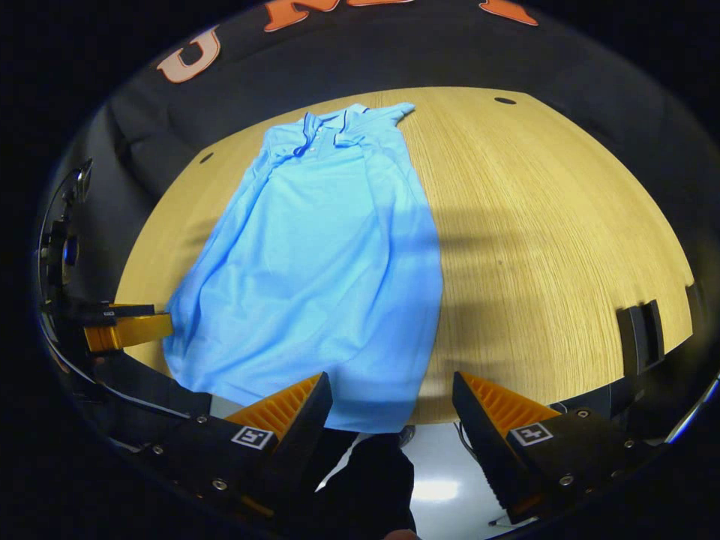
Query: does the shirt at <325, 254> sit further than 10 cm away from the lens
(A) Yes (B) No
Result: (A) Yes
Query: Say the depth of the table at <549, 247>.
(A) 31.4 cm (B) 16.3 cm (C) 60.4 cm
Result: (B) 16.3 cm
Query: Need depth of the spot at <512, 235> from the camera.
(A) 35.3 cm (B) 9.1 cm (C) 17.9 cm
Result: (C) 17.9 cm
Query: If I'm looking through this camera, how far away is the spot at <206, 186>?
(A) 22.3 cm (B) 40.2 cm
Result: (B) 40.2 cm
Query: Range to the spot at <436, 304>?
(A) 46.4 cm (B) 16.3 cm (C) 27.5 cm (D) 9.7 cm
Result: (B) 16.3 cm
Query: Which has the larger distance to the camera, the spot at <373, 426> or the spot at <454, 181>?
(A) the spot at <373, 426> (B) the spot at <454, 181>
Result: (B) the spot at <454, 181>
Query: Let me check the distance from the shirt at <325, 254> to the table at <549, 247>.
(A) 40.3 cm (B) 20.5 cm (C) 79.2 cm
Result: (B) 20.5 cm
